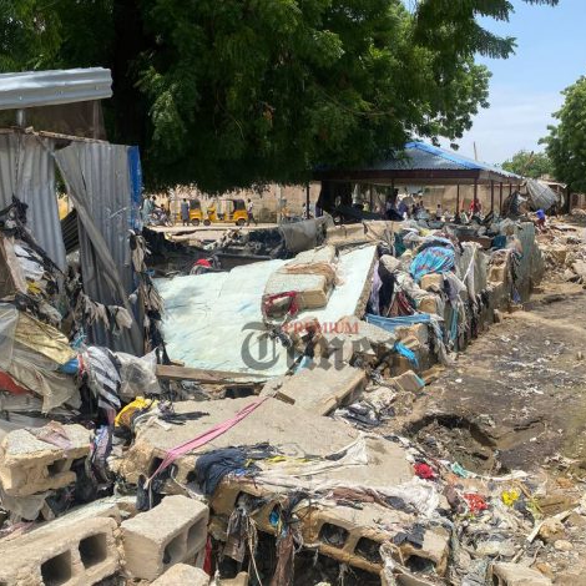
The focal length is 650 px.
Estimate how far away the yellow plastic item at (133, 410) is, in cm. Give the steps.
Opposite edges: (115, 427), (147, 397)
Physical size ≈ 31.0 cm
Size in the image = sqrt((147 - 115)^2 + (427 - 397)^2) = 44 px
Distance = focal length * physical size / size in the image = 650 * 31.0 / 44 = 458.0 cm
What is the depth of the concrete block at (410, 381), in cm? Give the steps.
Opposite edges: (392, 381), (424, 381)
Physical size ≈ 34.2 cm
Size in the image = 424 - 392 = 32 px
Distance = focal length * physical size / size in the image = 650 * 34.2 / 32 = 694.7 cm
